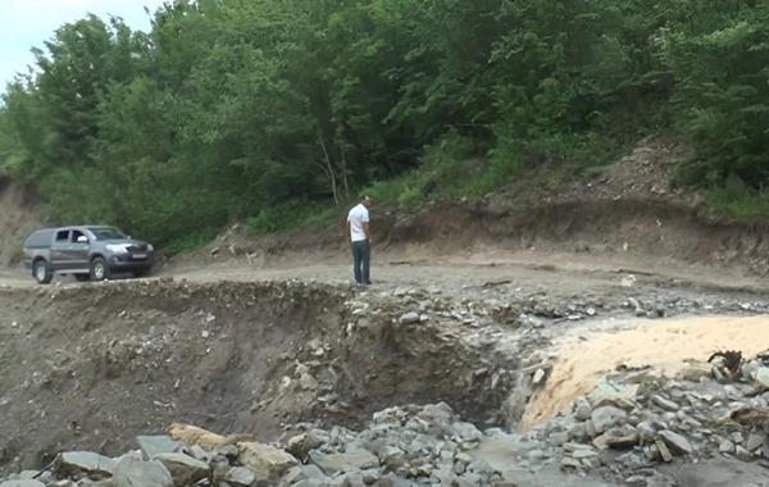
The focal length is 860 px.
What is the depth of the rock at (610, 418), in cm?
831.2
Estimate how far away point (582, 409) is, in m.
8.723
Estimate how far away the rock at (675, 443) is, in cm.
770.3
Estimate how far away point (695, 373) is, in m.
9.176
